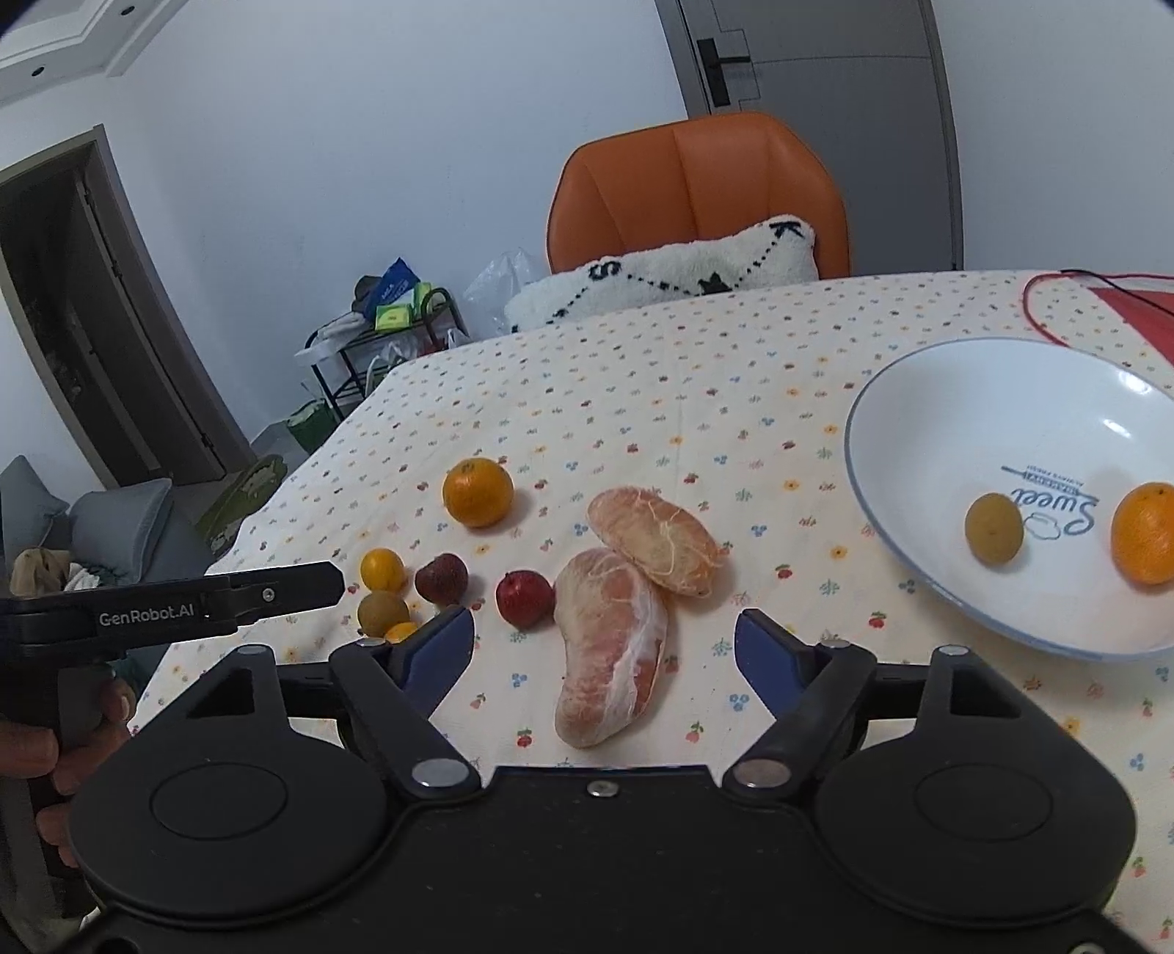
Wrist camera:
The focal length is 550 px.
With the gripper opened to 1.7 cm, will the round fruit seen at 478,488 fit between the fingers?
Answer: nope
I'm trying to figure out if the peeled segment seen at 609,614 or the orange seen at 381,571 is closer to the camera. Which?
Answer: peeled segment
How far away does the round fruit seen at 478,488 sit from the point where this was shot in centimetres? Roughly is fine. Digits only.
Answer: 29
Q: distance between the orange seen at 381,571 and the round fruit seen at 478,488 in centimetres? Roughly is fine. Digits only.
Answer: 7
